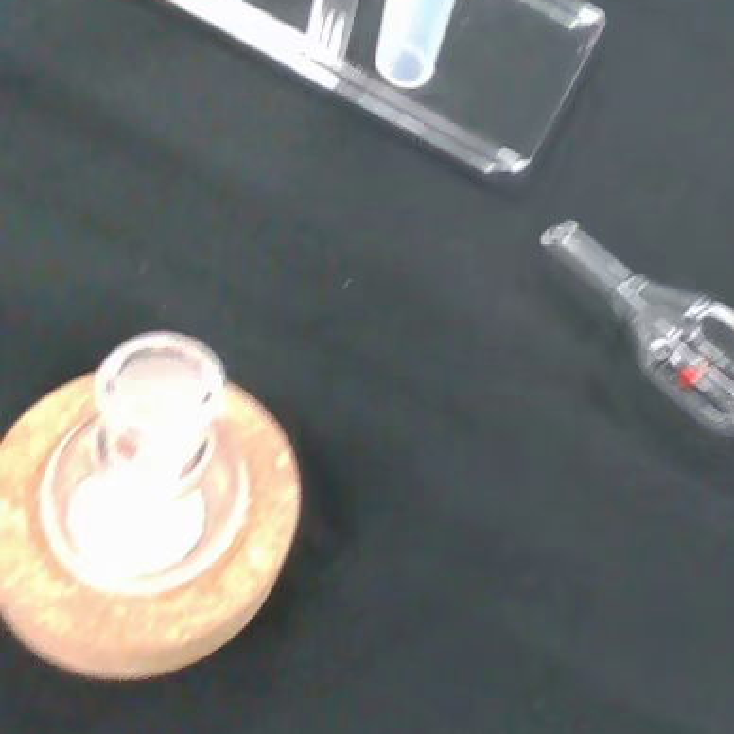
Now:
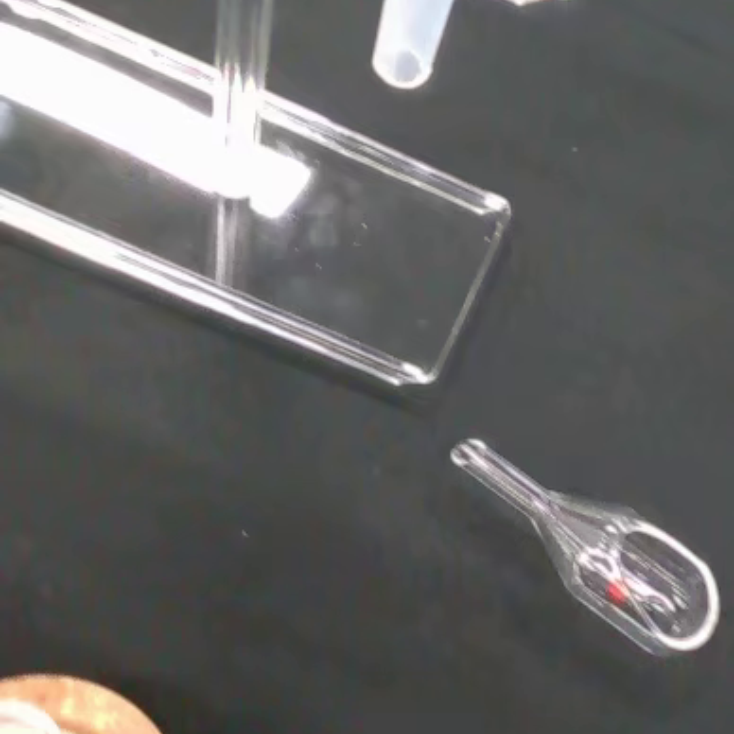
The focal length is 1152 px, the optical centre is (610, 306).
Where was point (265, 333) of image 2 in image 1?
[366, 111]
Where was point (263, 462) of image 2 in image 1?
[366, 222]
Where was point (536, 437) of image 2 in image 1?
[619, 233]
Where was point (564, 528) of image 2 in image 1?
[643, 315]
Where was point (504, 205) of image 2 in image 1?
[597, 20]
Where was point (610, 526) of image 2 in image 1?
[687, 312]
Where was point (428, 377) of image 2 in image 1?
[518, 167]
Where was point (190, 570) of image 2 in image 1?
[297, 307]
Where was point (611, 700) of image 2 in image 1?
[680, 469]
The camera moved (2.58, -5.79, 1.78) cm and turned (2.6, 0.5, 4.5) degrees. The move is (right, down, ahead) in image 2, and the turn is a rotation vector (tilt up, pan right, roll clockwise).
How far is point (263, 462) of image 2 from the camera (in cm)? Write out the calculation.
In image 1: (366, 222)
Lens distortion: small
Without the rotation = (366, 222) rotated by (-2.6, -0.5, -4.5) degrees = (352, 294)
Parallax in y = 294 - 462 = -168 px
Pixels from centre = 294 - 306 = -12 px
Depth = (focal length · move down - pixels from centre · move ahead) / parallax = (1152 · (-5.79) - (-12) · 1.78) / (-168) = (-6670.08 - (-21.36)) / (-168) = -6648.72 / (-168) = 39.6 cm
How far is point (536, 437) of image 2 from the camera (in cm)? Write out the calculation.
In image 1: (619, 233)
Lens distortion: small
Without the rotation = (619, 233) rotated by (-2.6, -0.5, -4.5) degrees = (605, 285)
Parallax in y = 285 - 437 = -152 px
Pixels from centre = 285 - 306 = -21 px
Depth = (focal length · move down - pixels from centre · move ahead) / parallax = (1152 · (-5.79) - (-21) · 1.78) / (-152) = (-6670.08 - (-37.38)) / (-152) = -6632.7 / (-152) = 43.6 cm
